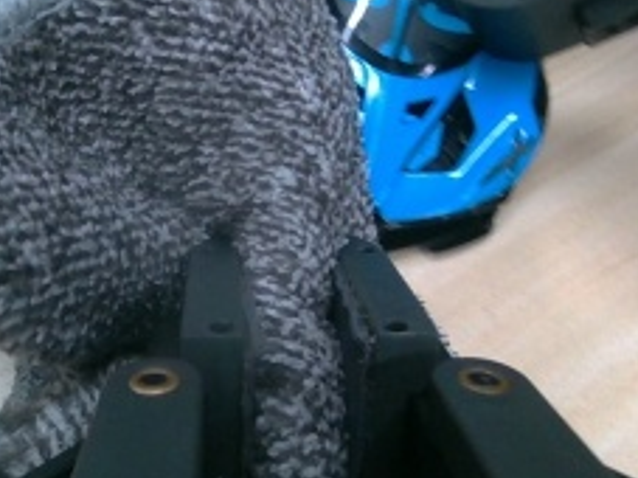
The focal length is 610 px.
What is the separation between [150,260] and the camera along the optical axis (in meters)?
0.081

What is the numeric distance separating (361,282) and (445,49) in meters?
0.070

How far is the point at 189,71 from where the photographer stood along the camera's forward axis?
0.262ft

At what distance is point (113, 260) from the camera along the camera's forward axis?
0.077 metres

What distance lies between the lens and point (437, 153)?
12.9cm

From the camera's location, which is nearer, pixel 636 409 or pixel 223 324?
pixel 223 324

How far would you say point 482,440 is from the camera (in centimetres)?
6.2

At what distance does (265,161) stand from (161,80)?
0.059ft

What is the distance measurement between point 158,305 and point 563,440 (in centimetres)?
5.1

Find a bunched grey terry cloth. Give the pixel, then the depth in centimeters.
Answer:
(91, 150), 7.7 centimeters

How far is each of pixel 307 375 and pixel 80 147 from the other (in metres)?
0.042

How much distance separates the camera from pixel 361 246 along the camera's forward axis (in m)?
0.095

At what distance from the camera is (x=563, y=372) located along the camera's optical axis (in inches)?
5.53

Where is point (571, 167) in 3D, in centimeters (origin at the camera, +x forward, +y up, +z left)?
(16.3, 1.8, -6.2)

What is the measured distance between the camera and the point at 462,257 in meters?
0.145

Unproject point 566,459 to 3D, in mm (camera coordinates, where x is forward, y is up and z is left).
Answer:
(60, -20, -22)

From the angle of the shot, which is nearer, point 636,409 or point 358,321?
point 358,321
